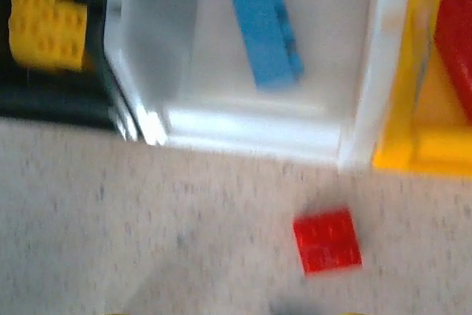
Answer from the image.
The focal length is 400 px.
Find the true width of the single red brick near (327, 241). Tell me briefly. Maybe 0.032m.
What's farther from the viewpoint: the orange-yellow bin near (406, 141) or the yellow brick near (48, 18)? Tell me briefly. Looks like the yellow brick.
Looking at this photo, what's the depth of the white bin near (156, 61)? Tell me briefly. Depth: 0.199m.
